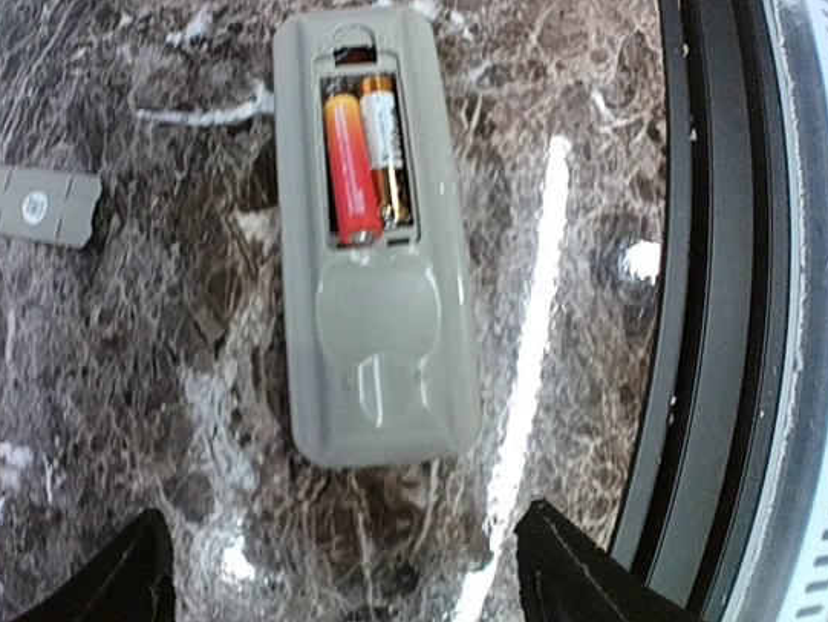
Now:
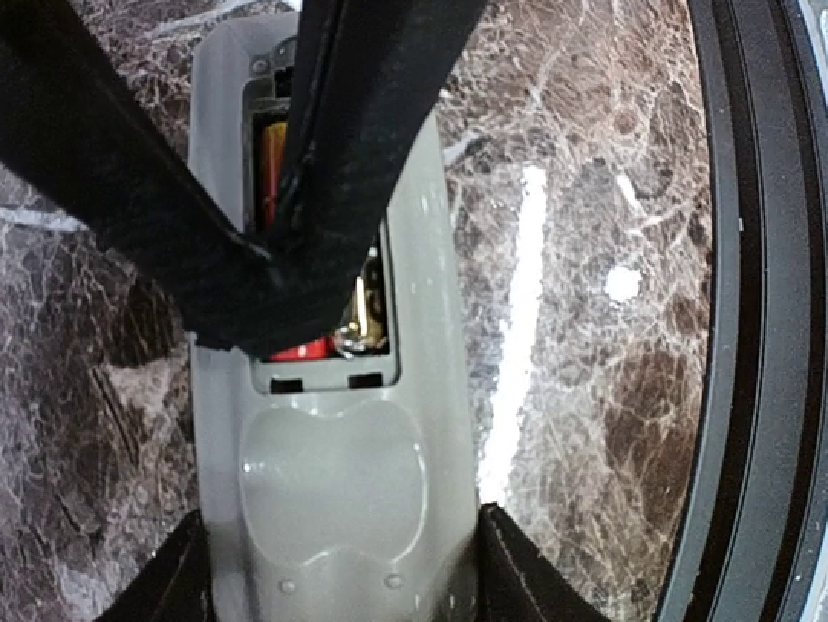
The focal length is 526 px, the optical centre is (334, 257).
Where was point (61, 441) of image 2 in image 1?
[197, 271]
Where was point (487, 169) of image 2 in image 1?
[499, 85]
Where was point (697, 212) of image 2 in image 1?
[653, 119]
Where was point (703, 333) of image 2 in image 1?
[660, 202]
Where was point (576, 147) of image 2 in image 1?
[561, 73]
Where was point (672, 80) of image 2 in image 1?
[637, 29]
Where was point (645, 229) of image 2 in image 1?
[613, 128]
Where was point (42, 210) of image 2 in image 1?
[182, 111]
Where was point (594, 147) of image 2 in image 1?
[575, 73]
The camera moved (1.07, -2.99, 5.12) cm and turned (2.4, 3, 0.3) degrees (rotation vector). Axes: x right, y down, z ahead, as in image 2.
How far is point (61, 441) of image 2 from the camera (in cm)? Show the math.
Match in image 1: (197, 271)
Lens distortion: too large to triangulate
Estimated depth ~ 10.0 cm
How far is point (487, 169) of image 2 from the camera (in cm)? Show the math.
Match in image 1: (499, 85)
Lens distortion: too large to triangulate
Estimated depth ~ 11.2 cm
